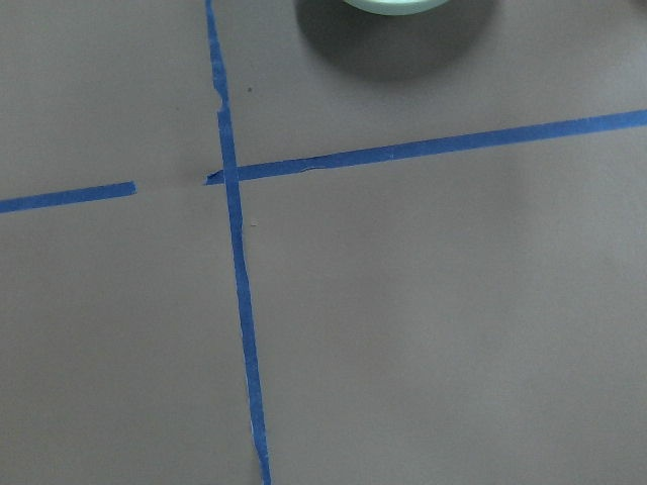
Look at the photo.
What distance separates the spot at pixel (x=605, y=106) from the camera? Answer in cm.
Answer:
30.2cm
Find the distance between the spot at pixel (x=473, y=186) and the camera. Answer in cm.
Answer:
31.3cm
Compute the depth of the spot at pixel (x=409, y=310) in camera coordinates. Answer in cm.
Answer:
32.0cm
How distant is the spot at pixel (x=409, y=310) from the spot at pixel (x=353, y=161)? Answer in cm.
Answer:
11.0cm
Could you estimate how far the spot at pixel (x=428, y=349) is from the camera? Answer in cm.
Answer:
31.9cm
